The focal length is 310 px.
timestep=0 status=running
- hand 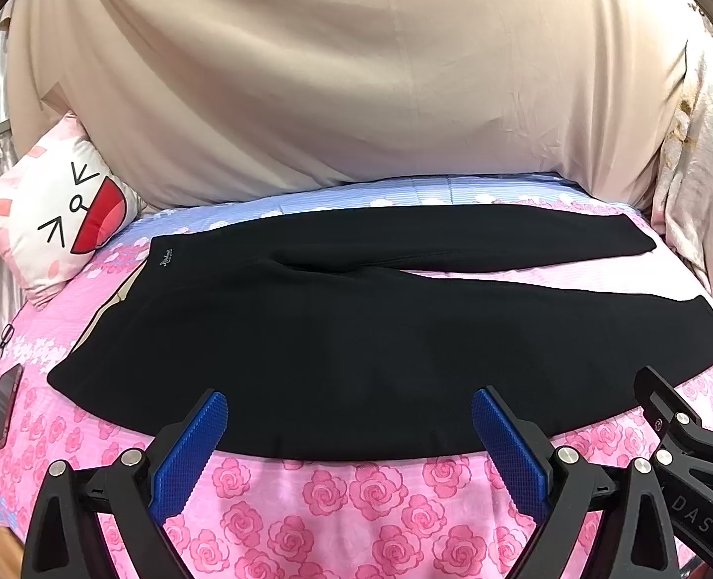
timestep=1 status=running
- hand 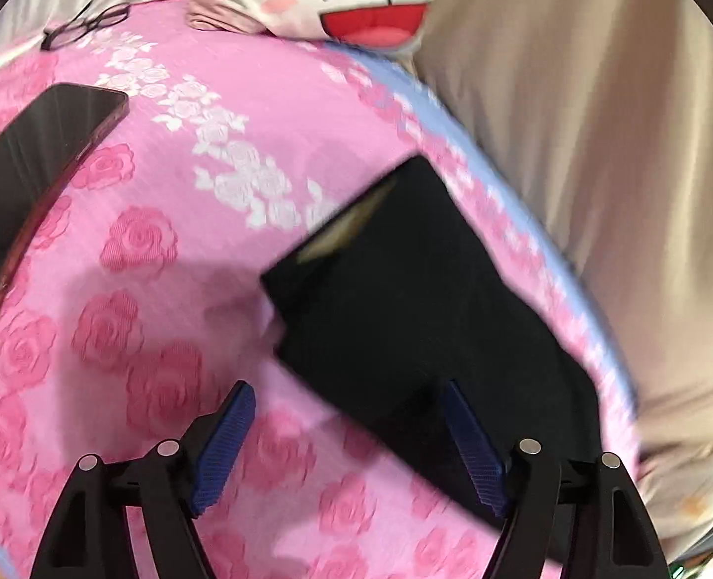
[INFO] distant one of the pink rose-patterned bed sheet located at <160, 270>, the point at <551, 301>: The point at <551, 301>.
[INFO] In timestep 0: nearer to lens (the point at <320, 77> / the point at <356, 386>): The point at <356, 386>.
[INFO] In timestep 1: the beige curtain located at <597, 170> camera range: 34.0 cm.
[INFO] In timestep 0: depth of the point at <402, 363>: 25.1 cm.
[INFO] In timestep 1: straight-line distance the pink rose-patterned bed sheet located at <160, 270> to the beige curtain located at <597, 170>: 54.1 cm.
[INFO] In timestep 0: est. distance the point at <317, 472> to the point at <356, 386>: 7.8 cm.
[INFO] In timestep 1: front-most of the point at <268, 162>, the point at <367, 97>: The point at <268, 162>.
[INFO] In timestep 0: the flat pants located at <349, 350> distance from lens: 26.6 cm.
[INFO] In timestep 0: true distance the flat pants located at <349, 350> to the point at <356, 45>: 42.3 cm.
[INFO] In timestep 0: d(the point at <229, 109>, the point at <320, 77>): 17.1 cm.
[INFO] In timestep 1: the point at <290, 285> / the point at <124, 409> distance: 9.4 cm.
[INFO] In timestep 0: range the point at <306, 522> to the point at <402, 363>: 14.8 cm.
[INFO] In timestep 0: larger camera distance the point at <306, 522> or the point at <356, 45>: The point at <356, 45>.
